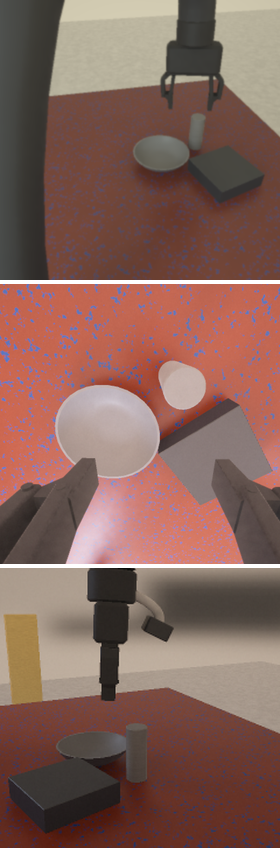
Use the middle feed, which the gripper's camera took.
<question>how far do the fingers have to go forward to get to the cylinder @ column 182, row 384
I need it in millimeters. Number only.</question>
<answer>43</answer>
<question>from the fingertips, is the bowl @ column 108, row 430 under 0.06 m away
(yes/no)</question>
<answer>No</answer>
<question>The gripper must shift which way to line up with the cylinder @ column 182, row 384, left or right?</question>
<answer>right</answer>
